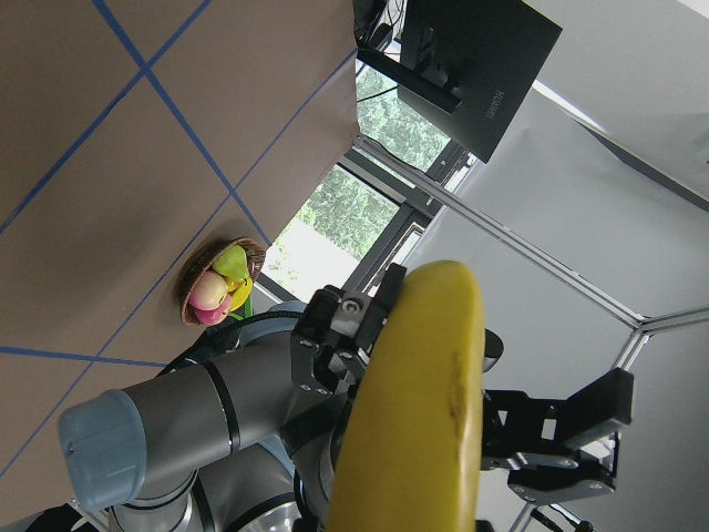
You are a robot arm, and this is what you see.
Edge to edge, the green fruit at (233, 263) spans 3 inches.
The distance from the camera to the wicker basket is 41 inches.
